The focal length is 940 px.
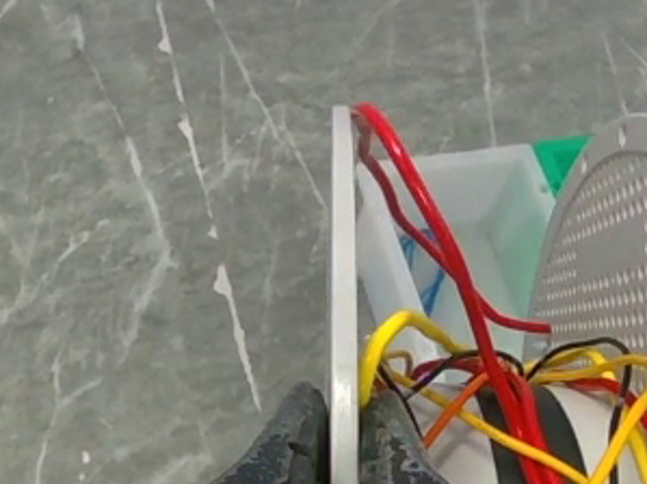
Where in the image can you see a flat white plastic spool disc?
[342, 238]

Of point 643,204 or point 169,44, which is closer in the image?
point 643,204

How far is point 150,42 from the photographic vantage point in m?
0.684

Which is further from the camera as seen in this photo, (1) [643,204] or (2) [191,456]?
(2) [191,456]

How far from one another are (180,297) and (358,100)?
209 mm

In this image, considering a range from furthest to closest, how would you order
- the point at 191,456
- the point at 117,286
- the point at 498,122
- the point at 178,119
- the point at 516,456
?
the point at 498,122, the point at 178,119, the point at 117,286, the point at 191,456, the point at 516,456

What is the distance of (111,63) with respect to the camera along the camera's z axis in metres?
0.667

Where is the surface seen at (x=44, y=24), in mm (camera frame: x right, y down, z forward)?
(-192, -150, 674)

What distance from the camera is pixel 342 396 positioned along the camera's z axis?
0.393ft

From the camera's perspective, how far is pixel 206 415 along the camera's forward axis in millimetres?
548

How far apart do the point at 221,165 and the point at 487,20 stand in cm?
26.9

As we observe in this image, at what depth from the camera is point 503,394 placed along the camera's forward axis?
174mm

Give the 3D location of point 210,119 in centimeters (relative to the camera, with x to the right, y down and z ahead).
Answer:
(-7.6, -8.4, 65.8)

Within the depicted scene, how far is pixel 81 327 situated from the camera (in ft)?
1.843

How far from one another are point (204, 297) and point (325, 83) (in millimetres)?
200

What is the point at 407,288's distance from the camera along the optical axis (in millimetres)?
527

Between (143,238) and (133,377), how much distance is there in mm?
94

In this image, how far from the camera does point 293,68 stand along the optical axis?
0.697m
